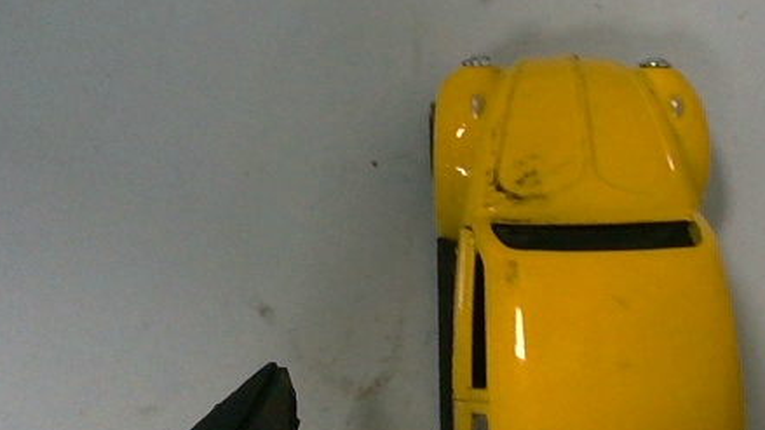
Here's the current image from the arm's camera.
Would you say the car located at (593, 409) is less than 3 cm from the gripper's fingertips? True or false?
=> true
